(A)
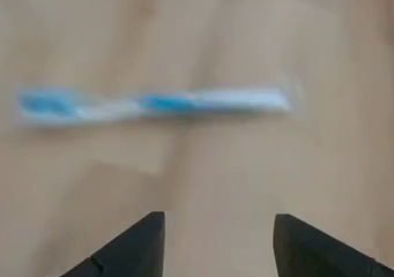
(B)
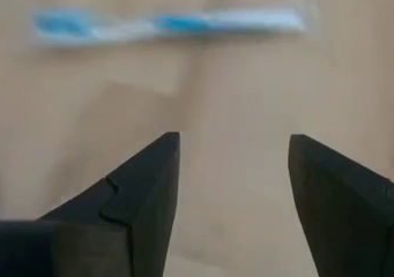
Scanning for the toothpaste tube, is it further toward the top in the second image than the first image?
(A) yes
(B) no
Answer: A
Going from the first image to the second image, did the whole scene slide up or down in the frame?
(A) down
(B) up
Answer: B
